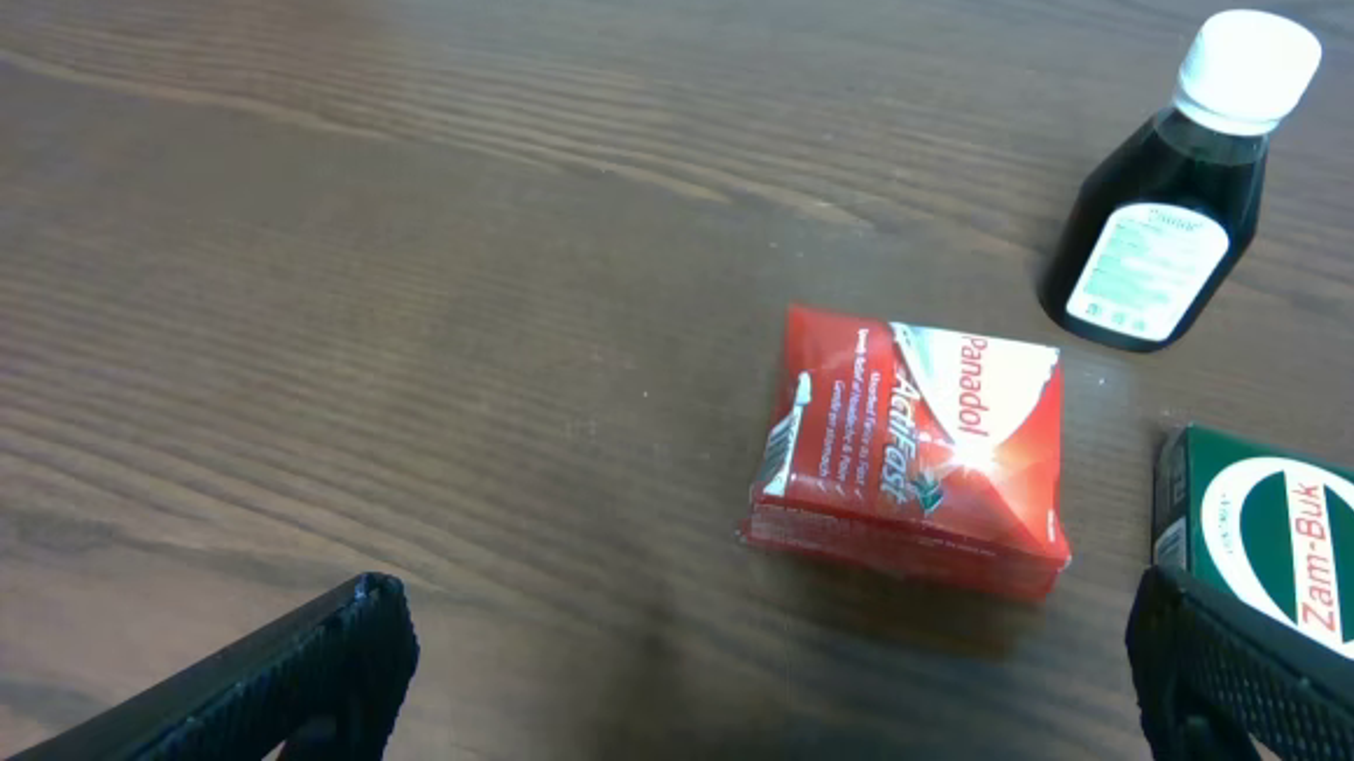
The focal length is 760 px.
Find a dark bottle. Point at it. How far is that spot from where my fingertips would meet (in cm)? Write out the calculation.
Where the fingertips would meet: pixel (745, 610), depth: about 9.5 cm
Dark bottle: pixel (1159, 232), depth: about 23.1 cm
Forward = object depth - fingertip depth = 23.1 - 9.5 = 13.6 cm
Right of the fingertips: about 12.5 cm
Down from the fingertips: about -6.7 cm
Distance = sqrt(forward^2 + right^2 + down^2) = sqrt(13.6^2 + 12.5^2 + (-6.7)^2) = 19.6 cm
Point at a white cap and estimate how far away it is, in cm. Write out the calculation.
Pixel: (1252, 59)
Edge pixels: (1218, 129), (1275, 14)
Size in pixels = sqrt((1275 - 1218)^2 + (129 - 14)^2) = 128 px
Real size: about 3.4 cm
Depth = focal length * real size / size in pixels = 760 * 3.4 / 128 = 20.2 cm
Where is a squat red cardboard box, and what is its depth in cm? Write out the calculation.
Pixel: (904, 489)
Edge pixels: (776, 421), (1058, 477)
Size in pixels = sqrt((1058 - 776)^2 + (477 - 421)^2) = 288 px
Real size: about 7.8 cm
Depth = focal length * real size / size in pixels = 760 * 7.8 / 288 = 20.6 cm
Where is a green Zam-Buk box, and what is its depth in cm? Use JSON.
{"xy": [1294, 531], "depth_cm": 20.0}
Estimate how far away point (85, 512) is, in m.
0.227
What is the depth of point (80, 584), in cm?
21.3
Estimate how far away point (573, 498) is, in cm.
23.2
